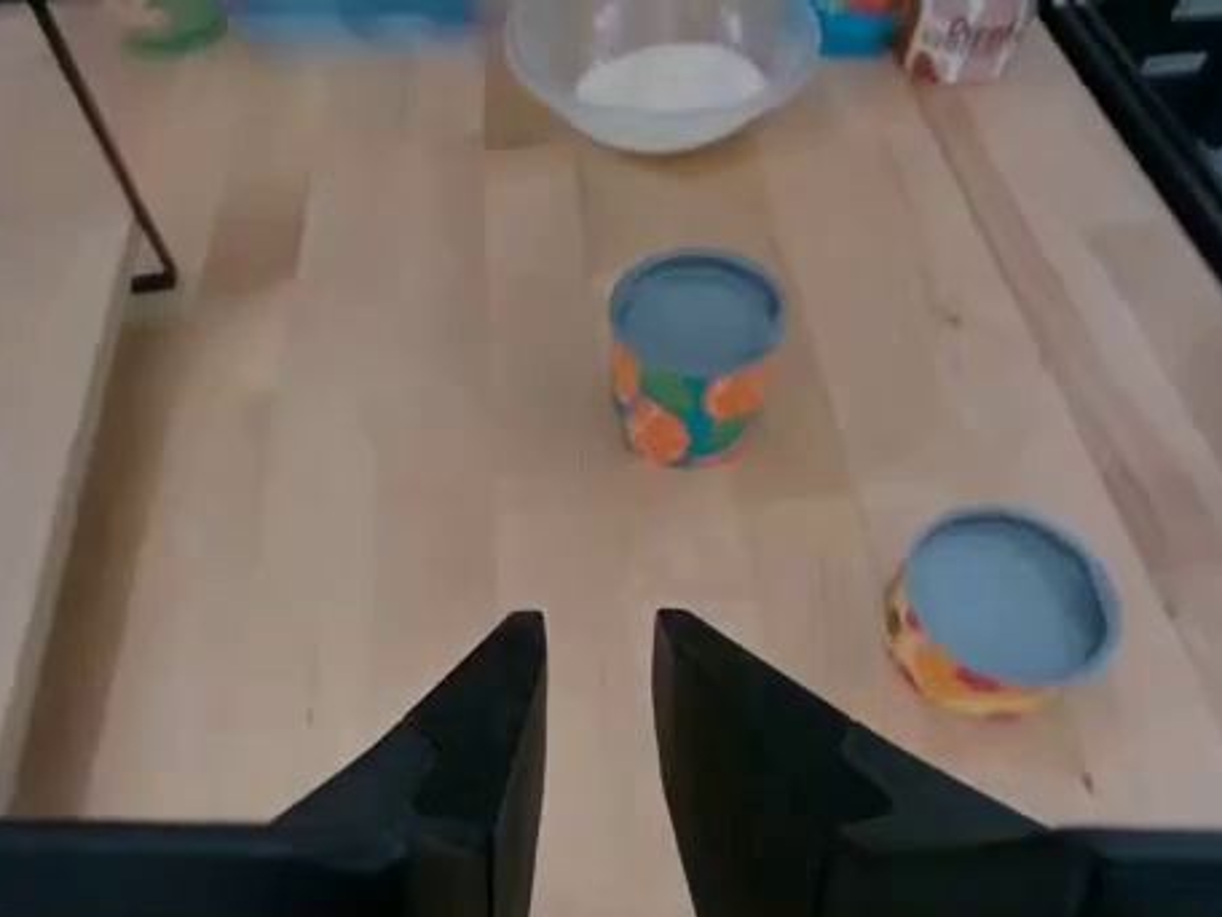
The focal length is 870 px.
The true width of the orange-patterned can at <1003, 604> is 0.070 m.
